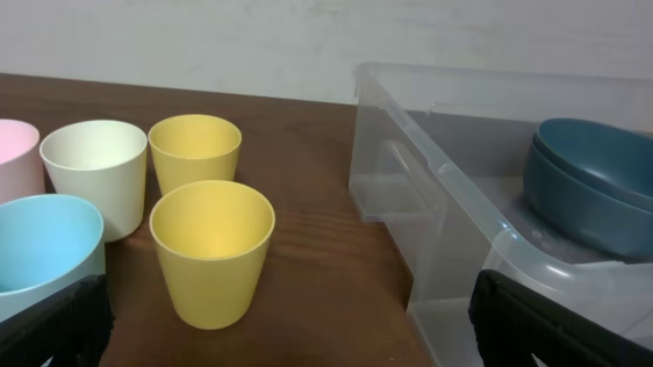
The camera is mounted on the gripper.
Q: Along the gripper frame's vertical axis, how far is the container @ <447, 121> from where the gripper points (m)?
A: Down: 0.071 meters.
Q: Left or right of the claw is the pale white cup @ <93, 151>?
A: Left.
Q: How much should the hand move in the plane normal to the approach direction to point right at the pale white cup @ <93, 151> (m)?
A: Left: 0.164 meters / down: 0.065 meters.
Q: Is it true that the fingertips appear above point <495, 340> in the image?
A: Yes.
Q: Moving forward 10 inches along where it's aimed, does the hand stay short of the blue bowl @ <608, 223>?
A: No.
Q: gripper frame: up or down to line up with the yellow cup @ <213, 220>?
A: Down.
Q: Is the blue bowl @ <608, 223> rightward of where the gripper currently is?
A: Yes.
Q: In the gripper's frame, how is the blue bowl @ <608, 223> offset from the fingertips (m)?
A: Right: 0.291 meters / down: 0.127 meters / forward: 0.205 meters.
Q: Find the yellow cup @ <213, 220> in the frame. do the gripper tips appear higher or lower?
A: Lower.
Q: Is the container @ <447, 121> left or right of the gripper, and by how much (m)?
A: Right: 0.178 meters.
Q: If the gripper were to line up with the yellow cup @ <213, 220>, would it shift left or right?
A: Left.
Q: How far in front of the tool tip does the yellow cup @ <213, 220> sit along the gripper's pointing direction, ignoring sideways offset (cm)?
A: About 15.5 centimeters.
